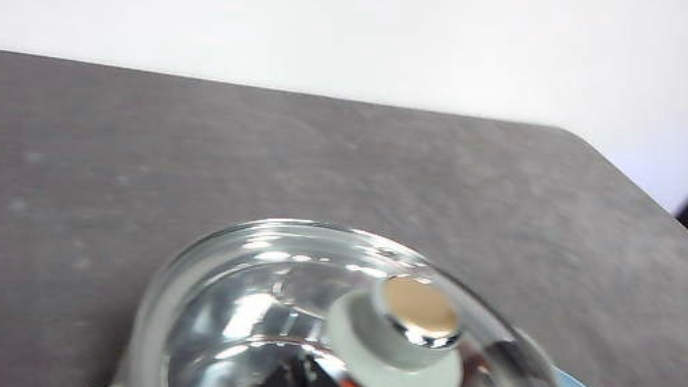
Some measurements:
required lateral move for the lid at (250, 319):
left
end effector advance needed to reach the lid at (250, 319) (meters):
0.22
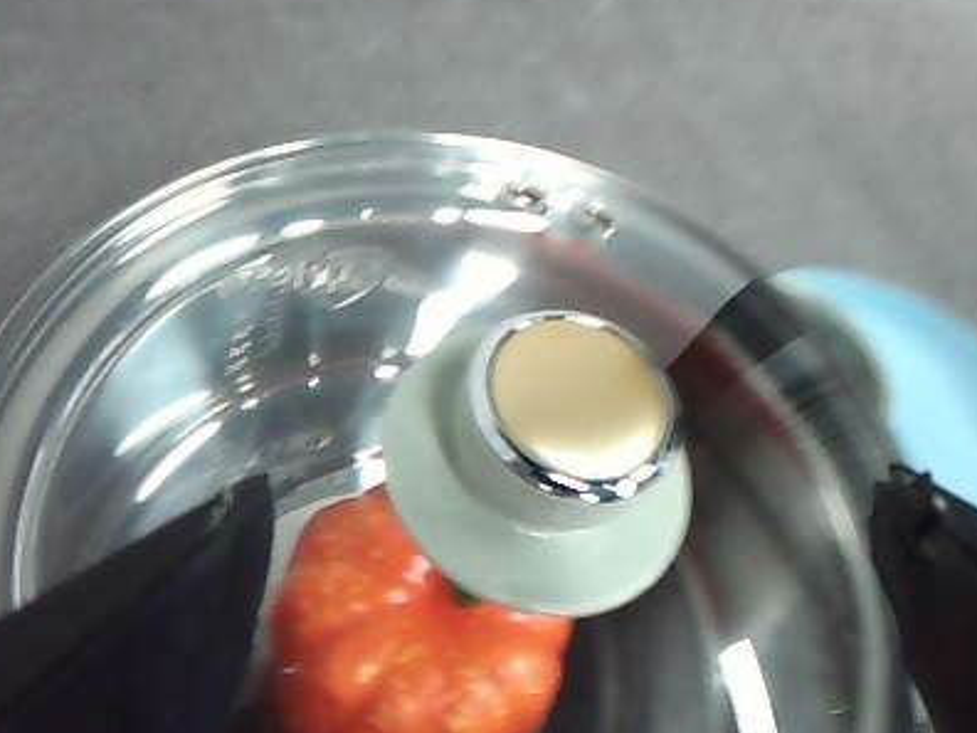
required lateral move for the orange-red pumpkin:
left
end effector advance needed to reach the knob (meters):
0.08
